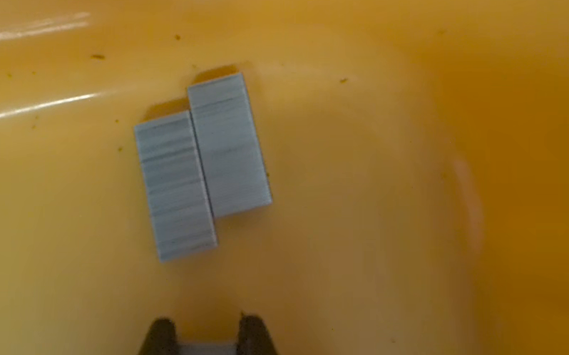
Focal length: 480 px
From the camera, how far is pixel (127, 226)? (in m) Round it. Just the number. 0.10
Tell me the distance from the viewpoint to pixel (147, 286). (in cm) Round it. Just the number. 10
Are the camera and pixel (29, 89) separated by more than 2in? yes
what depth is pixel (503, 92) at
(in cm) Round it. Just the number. 9
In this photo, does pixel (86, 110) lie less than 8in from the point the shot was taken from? yes
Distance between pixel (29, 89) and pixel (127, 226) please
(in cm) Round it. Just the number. 4
